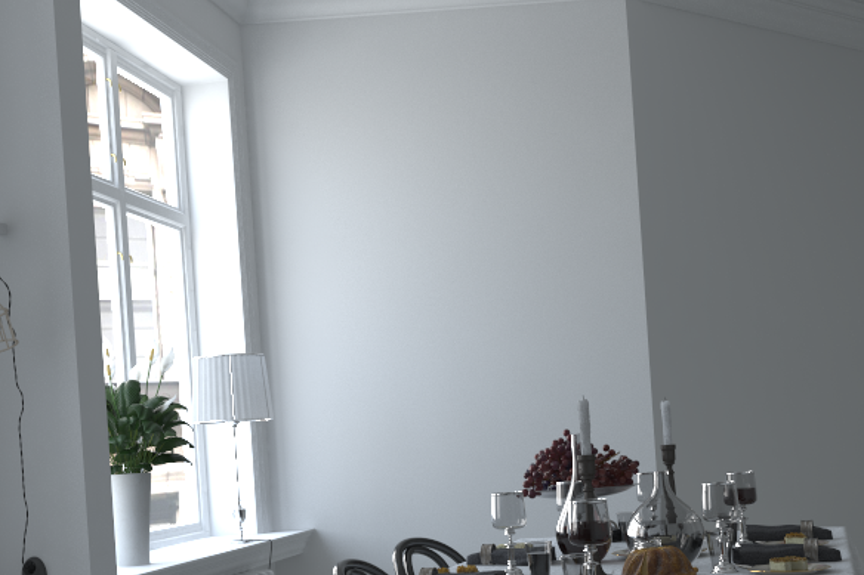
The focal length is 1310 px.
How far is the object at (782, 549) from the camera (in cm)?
326.3
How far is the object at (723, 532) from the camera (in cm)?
311.3
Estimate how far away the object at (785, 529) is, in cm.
383.5
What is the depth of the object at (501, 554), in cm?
362.6
